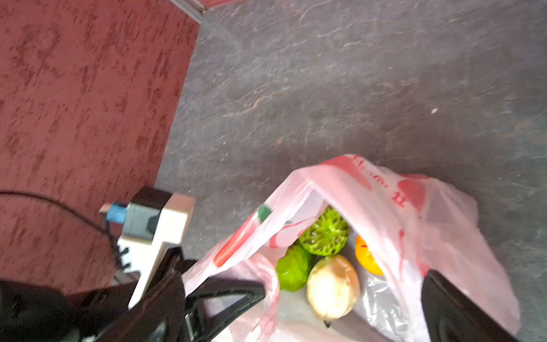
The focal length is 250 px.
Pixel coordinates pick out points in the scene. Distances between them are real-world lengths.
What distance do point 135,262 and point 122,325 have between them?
18.1 centimetres

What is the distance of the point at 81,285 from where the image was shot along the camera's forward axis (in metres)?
0.704

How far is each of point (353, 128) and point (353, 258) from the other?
7.42 inches

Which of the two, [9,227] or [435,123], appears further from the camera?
[9,227]

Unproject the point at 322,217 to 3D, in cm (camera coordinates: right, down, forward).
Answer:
(6.8, 5.9, 33.6)

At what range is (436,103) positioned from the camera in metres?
0.320

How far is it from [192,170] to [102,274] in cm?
37.5

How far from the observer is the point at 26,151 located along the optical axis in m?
0.570

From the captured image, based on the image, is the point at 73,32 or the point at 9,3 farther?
the point at 73,32

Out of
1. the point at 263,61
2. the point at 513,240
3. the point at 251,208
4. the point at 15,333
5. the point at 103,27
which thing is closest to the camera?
the point at 15,333

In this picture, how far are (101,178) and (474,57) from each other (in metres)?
0.827

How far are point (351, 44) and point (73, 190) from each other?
0.703m

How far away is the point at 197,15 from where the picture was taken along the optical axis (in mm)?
770

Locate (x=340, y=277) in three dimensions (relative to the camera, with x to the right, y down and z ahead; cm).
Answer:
(8.8, 12.8, 32.2)

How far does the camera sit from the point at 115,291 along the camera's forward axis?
0.868 ft

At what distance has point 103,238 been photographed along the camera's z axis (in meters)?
0.720

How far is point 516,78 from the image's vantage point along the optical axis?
267 mm

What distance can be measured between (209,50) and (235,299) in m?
0.623

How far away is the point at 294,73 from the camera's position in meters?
0.486

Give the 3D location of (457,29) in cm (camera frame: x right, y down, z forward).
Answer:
(26.9, -19.2, 31.3)

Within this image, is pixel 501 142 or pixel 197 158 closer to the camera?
pixel 501 142

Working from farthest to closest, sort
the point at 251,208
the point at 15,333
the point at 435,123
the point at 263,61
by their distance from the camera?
the point at 263,61
the point at 251,208
the point at 435,123
the point at 15,333

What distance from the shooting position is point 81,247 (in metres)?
0.685
